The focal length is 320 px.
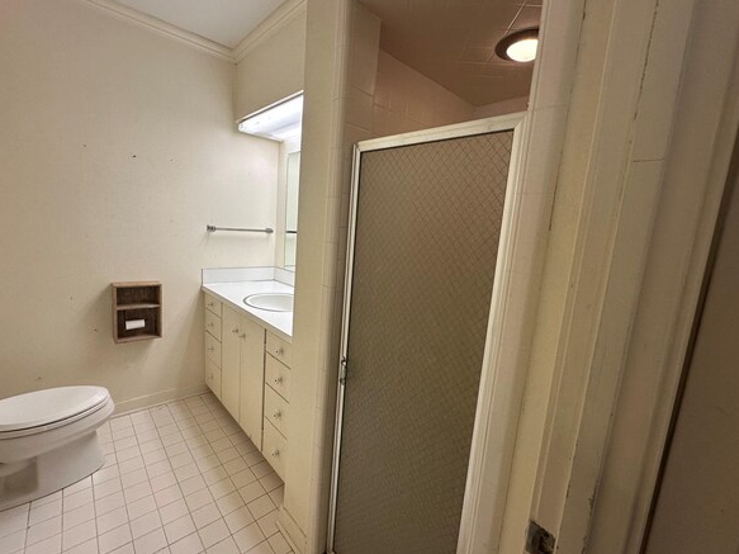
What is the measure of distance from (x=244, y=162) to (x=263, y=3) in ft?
3.23

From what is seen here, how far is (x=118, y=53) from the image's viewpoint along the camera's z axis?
1.80 m

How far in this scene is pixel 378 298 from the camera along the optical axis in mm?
1000

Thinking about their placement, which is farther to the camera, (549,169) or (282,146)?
(282,146)

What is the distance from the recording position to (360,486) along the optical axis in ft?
3.68

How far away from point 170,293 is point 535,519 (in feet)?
7.78

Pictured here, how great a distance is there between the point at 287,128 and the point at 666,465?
248cm

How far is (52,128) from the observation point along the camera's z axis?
1.68 meters

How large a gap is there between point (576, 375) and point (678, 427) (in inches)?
4.5

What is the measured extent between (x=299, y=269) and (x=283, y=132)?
5.11ft

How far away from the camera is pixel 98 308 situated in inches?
77.1

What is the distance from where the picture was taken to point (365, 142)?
39.5 inches

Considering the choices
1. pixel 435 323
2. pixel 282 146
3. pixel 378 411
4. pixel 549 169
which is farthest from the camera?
pixel 282 146

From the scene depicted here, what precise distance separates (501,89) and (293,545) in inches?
88.0

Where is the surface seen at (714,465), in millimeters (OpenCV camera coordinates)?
(388, 213, 378)

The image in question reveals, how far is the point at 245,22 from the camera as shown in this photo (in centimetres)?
183

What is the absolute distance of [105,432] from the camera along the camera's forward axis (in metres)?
1.98

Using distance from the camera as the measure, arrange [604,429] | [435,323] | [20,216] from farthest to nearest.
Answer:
[20,216] → [435,323] → [604,429]

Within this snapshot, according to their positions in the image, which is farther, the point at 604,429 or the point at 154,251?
the point at 154,251

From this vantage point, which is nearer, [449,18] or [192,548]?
[449,18]

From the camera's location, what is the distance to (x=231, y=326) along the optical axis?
78.5 inches

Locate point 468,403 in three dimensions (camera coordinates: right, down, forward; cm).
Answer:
(24, 30, 79)

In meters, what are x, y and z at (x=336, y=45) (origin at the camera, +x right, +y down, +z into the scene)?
(-0.11, -0.73, 1.00)
